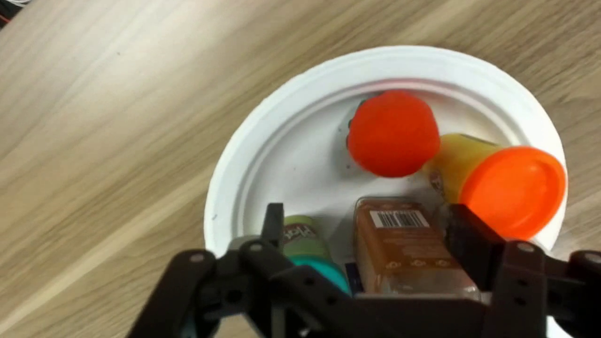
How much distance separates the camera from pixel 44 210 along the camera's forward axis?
0.219 m

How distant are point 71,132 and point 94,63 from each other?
0.044 meters

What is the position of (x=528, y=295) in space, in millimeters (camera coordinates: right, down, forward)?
(58, 32, 88)

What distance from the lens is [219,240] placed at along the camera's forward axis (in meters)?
0.206

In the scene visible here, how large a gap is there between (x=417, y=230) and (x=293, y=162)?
0.262 ft

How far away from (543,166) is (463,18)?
0.285ft

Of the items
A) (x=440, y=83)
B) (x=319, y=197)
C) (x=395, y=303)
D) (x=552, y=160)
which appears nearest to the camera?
(x=395, y=303)

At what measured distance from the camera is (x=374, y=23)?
7.13 inches

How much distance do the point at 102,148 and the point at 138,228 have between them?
0.188ft

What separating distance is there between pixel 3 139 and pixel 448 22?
0.257 metres

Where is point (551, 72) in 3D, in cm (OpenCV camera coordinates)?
(14.1, -5.6, 19.5)

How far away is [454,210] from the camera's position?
15.4cm

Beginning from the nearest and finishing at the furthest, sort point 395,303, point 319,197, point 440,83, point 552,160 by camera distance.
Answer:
1. point 395,303
2. point 552,160
3. point 440,83
4. point 319,197

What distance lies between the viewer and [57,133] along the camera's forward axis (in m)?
0.199

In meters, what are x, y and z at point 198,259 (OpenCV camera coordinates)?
(-0.033, 0.028, 0.108)

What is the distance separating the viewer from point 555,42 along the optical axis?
0.188m

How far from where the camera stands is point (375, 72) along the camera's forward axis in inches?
6.85

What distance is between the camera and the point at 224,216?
0.653 ft

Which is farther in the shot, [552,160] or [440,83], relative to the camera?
[440,83]

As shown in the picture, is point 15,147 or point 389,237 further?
point 15,147

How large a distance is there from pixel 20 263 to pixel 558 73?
359 millimetres

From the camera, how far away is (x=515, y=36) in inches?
7.32
